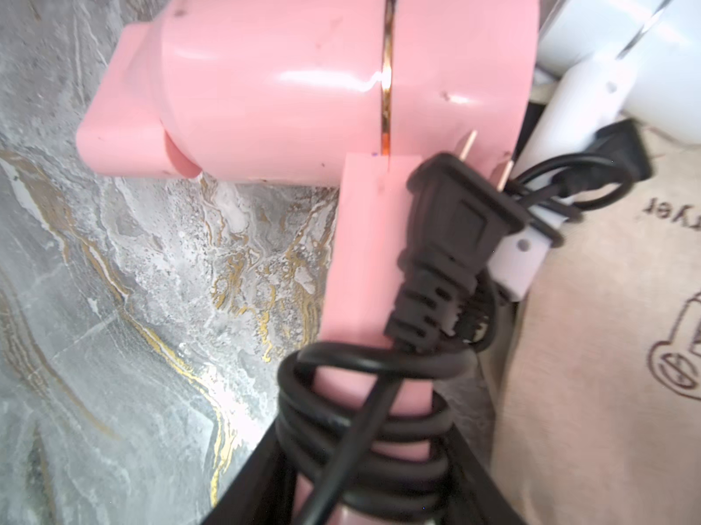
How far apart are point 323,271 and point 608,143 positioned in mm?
147

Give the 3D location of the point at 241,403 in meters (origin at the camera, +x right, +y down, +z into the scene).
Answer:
(-0.058, 0.070, 0.159)

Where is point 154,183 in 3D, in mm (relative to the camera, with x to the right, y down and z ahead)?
(-115, -44, 175)

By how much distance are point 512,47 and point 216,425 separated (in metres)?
0.193

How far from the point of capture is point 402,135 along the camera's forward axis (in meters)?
0.086

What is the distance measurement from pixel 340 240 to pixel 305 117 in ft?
0.118

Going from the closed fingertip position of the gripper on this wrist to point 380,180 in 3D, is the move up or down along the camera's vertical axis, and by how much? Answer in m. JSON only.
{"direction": "up", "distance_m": 0.071}

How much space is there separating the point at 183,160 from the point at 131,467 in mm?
150

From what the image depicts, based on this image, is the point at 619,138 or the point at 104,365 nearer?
the point at 619,138

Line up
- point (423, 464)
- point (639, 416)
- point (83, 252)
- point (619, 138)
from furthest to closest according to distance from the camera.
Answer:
point (83, 252) > point (639, 416) > point (619, 138) > point (423, 464)

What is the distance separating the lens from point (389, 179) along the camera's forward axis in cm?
8.3

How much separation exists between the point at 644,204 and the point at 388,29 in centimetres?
19.3

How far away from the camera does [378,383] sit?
6.7 centimetres

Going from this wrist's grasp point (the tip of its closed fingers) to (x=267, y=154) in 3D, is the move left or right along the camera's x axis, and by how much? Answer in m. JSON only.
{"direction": "left", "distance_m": 0.029}

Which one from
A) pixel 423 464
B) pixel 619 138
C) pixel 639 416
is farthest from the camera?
pixel 639 416

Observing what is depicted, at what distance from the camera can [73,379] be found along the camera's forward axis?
15.9 centimetres

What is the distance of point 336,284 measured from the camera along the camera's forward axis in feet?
0.261

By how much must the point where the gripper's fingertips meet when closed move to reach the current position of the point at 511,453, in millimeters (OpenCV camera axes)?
(68, 30, 34)

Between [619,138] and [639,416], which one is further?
[639,416]

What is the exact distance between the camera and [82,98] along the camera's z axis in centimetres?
18.1

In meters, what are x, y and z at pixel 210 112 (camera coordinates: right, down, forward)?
(-0.041, -0.041, 0.087)

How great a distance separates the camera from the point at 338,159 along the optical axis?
0.304 feet

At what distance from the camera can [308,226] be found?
0.174 m

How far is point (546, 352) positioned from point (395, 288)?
12.0 cm

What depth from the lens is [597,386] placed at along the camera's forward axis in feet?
0.492

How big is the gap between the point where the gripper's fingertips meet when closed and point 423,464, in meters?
0.032
